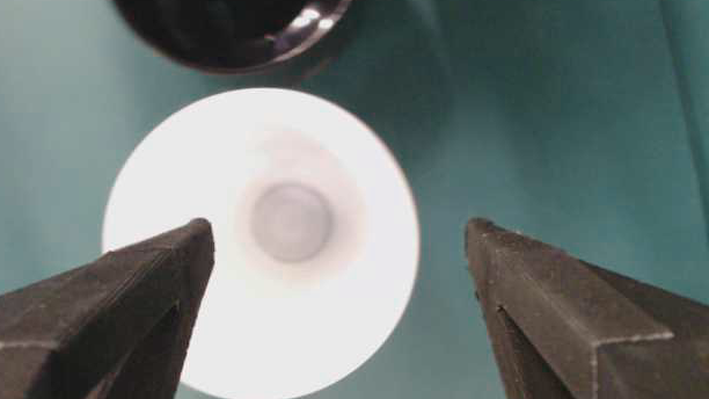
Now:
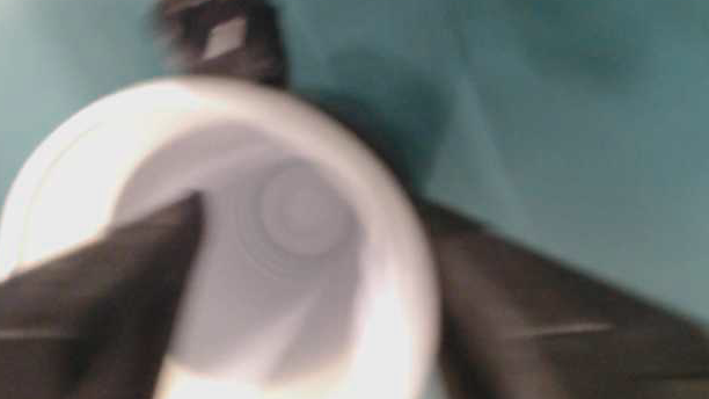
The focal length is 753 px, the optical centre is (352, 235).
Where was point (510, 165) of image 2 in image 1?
[419, 5]
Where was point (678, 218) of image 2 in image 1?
[550, 73]
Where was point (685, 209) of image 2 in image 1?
[556, 66]
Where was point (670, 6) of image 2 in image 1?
out of view
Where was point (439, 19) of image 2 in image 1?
out of view
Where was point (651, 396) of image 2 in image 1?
on the gripper
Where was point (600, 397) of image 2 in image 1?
on the gripper
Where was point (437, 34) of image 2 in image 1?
out of view
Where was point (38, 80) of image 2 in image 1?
out of view
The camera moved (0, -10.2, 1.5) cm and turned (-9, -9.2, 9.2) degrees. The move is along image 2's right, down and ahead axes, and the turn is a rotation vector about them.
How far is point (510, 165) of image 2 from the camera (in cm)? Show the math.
In image 1: (419, 5)
Lens distortion: small
Corrected for the turn = (419, 5) rotated by (9, 9.2, -9.2) degrees = (500, -158)
Shift in y = -158 - 165 = -323 px
Pixels from centre = -158 - 235 = -393 px
Depth = (focal length * move down - pixels from centre * move ahead) / shift = (753 * (-10.2) - (-393) * 1.5) / (-323) = (-7680.6 - (-589.5)) / (-323) = -7091.1 / (-323) = 22.0 cm
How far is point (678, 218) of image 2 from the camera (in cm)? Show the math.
In image 1: (550, 73)
Lens distortion: small
Corrected for the turn = (550, 73) rotated by (9, 9.2, -9.2) degrees = (658, -113)
Shift in y = -113 - 218 = -331 px
Pixels from centre = -113 - 235 = -348 px
Depth = (focal length * move down - pixels from centre * move ahead) / shift = (753 * (-10.2) - (-348) * 1.5) / (-331) = (-7680.6 - (-522)) / (-331) = -7158.6 / (-331) = 21.6 cm
